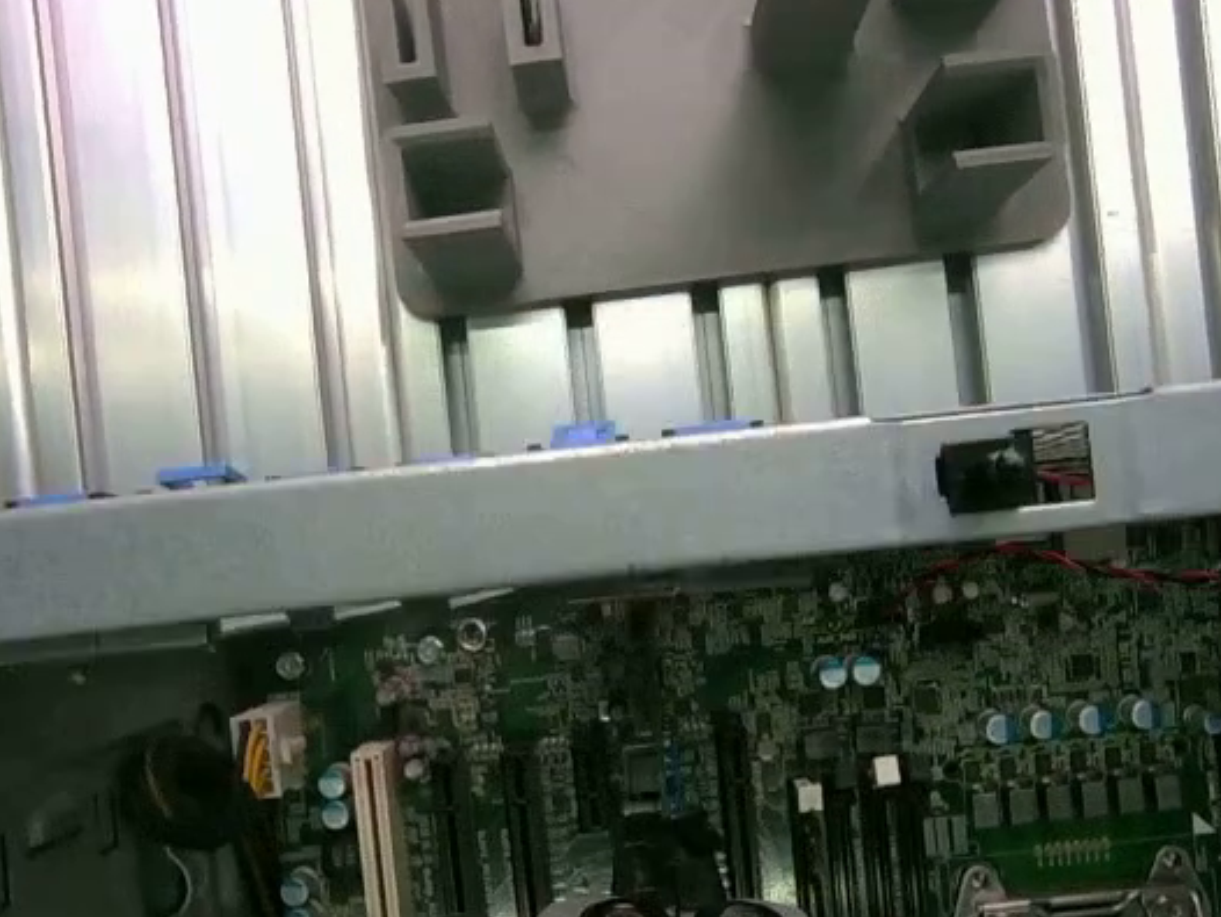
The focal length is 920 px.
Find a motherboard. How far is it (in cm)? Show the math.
Location: (966, 737)
Endpoints: (280, 861), (1216, 777)
Size in the image = √((1216 − 280)² + (861 − 777)²) = 940 px
Physical size ≈ 27.4 cm
Depth = focal length × physical size ÷ size in the image = 920 × 27.4 ÷ 940 = 26.8 cm
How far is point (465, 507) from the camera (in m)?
0.12
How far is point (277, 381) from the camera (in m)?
0.29
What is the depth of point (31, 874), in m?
0.18
